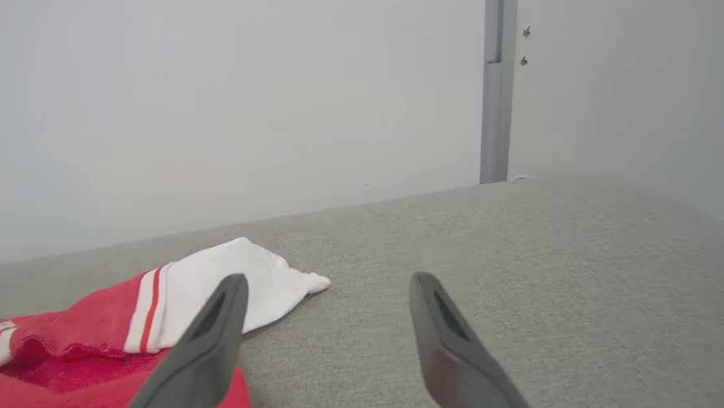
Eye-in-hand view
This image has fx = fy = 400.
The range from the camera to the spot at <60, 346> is 21.3 centimetres.
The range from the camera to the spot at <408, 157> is 58.1 centimetres.
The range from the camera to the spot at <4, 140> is 47.3 centimetres.
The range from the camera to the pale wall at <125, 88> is 47.7 centimetres.
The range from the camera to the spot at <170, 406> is 6.4 centimetres.
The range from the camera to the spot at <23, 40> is 43.4 centimetres.
